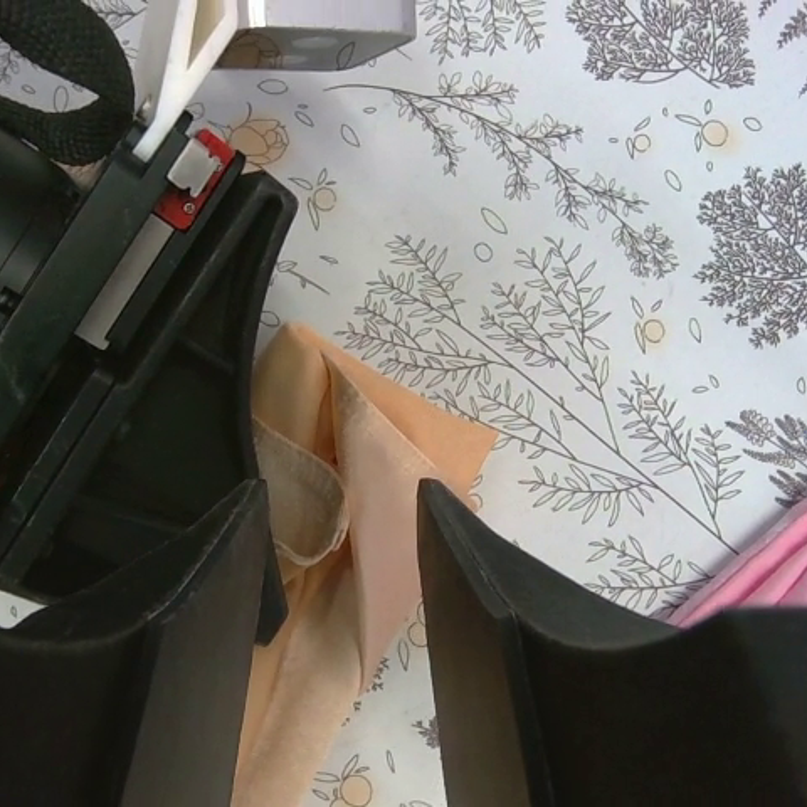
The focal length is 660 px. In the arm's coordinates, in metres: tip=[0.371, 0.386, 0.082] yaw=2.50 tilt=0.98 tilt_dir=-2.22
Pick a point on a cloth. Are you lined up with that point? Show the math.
Cloth: pixel (348, 441)
Where the gripper would land, going straight down: (339, 493)
Gap right in the image ≈ 0.002 m
Gap up in the image ≈ 0.015 m
Image right, in the arm's axes = (cos(yaw), sin(yaw)) = (cos(2.50), sin(2.50)) = (-0.801, 0.598)
Image up, in the arm's axes = (-sin(yaw), cos(yaw)) = (-0.598, -0.801)
Move = gap right × image right + gap up × image up = 0.002 × (-0.801, 0.598) + 0.015 × (-0.598, -0.801) = (-0.011, -0.011) m
New position = tip + move = (0.371, 0.386) + (-0.011, -0.011) = (0.360, 0.375) m
Length of the move = √((-0.011)² + (-0.011)²) = 0.016 m
Lined up (within 0.02 m)? 0.016 < 0.02, so yes
